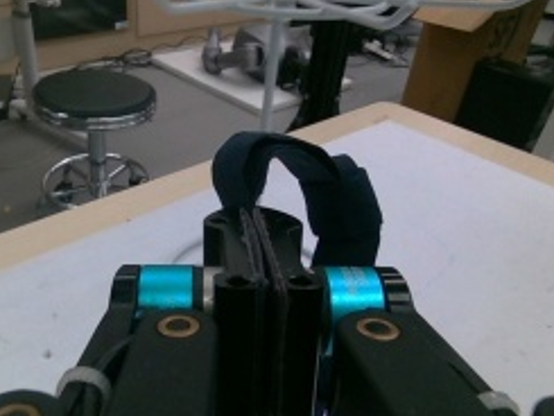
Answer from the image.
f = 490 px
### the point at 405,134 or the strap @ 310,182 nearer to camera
the strap @ 310,182

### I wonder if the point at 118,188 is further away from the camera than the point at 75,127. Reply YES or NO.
YES

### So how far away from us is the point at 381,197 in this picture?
49.7 centimetres

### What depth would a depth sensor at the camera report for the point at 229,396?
8.3 centimetres

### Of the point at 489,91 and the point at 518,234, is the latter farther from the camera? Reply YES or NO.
NO

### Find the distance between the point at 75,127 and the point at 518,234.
97.4 centimetres

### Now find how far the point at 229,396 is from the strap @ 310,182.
6.9 centimetres

